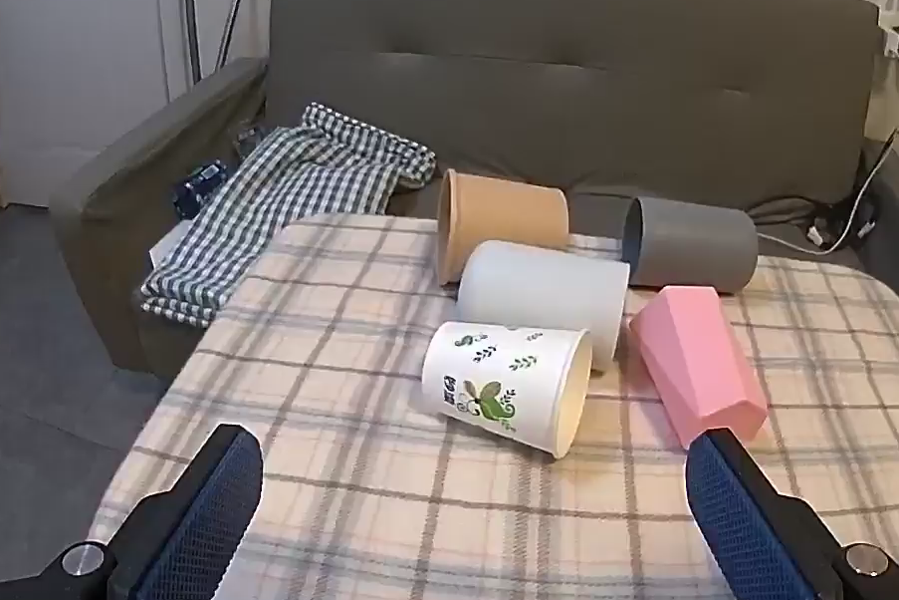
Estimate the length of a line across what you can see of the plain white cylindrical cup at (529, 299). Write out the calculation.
Real size ≈ 10.2 cm
Opposite edges: (459, 285), (622, 318)
Apparent size = √((622 − 459)² + (318 − 285)²) = 166 px
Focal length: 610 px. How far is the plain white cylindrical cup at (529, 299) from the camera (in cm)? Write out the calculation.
Depth = focal length × real size ÷ apparent size = 610 × 10.2 ÷ 166 = 37.5 cm
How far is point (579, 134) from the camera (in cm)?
106.8
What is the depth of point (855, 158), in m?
0.982
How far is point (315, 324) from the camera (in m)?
0.422
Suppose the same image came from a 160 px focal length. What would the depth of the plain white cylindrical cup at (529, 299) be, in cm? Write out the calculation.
Depth = focal length × real size ÷ apparent size = 160 × 10.2 ÷ 166 = 9.8 cm
